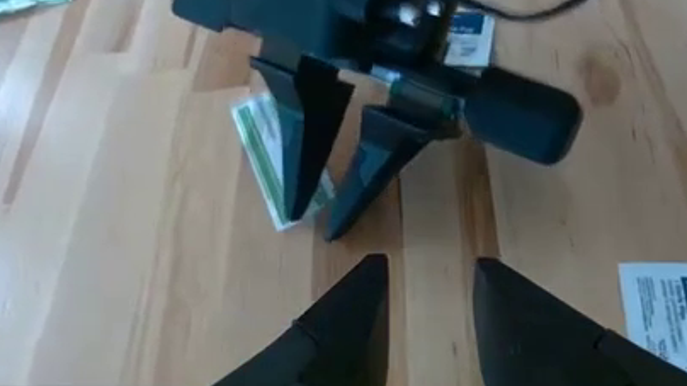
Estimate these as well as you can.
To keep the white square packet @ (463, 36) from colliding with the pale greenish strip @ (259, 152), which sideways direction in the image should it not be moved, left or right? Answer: left
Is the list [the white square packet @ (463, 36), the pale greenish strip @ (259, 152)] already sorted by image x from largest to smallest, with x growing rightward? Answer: yes
